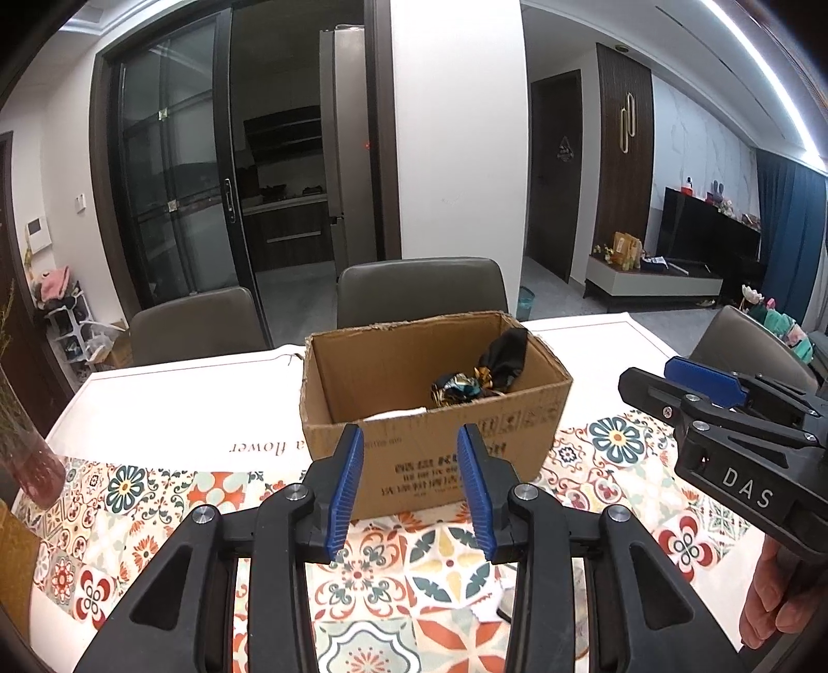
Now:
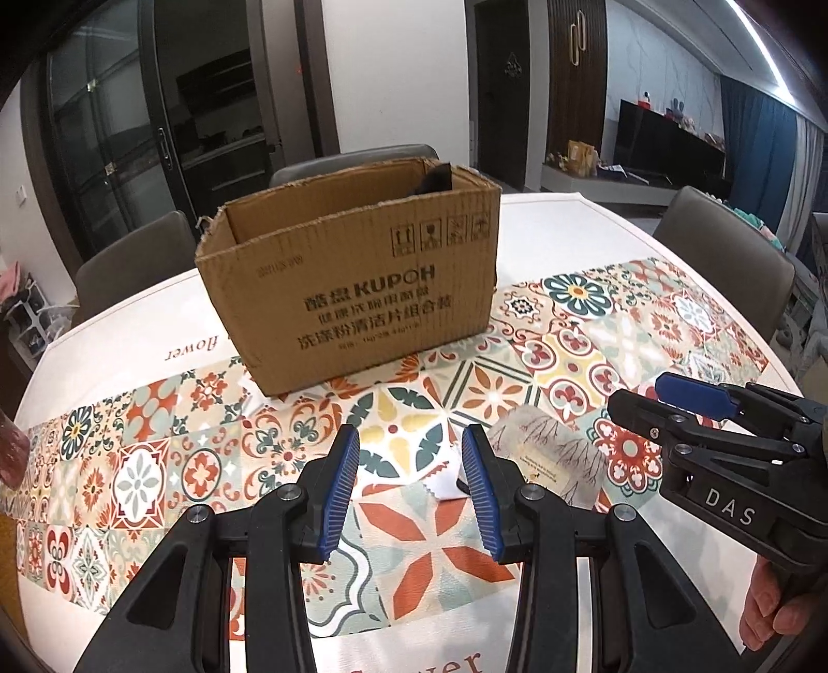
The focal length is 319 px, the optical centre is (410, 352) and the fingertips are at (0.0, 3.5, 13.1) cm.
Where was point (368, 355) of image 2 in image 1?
[435, 500]
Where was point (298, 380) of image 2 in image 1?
[371, 512]
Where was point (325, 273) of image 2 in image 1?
[418, 449]
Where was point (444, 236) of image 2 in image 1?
[520, 423]
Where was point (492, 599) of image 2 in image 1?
out of view
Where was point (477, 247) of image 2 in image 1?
[544, 427]
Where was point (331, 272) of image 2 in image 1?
[423, 449]
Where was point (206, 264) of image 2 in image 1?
[312, 432]
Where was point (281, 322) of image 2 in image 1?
[371, 476]
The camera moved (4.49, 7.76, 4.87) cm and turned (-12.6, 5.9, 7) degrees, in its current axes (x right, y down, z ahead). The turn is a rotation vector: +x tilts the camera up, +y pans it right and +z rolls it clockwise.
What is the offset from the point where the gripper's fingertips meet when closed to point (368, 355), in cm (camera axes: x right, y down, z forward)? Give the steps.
Same point in image 1: (435, 500)
Lens distortion: too large to triangulate
Depth by eye ≈ 28.2 cm
Right of the camera = (x − centre x) × depth ÷ focal length = (368 − 410) × 28.2 ÷ 319 = -3.7 cm
Down from the camera = (y − centre y) × depth ÷ focal length = (355 − 352) × 28.2 ÷ 319 = 0.3 cm
From the fingertips = (right, down, depth) − fingertips = (-3.7, 0.3, 28.2) − (0.0, 3.5, 13.1) = (-3.7, -3.2, 15.1) cm
If I closed now, would that point be between the fingertips? no
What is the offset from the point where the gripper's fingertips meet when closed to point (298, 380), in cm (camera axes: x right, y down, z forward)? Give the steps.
Same point in image 1: (371, 512)
Lens distortion: too large to triangulate
Depth by eye ≈ 27.1 cm
Right of the camera ≈ -10.0 cm
Down from the camera ≈ 2.5 cm
From the fingertips = (right, down, depth) − fingertips = (-10.0, 2.5, 27.1) − (0.0, 3.5, 13.1) = (-10.0, -1.0, 14.0) cm
If I closed now, would that point be between the fingertips? no
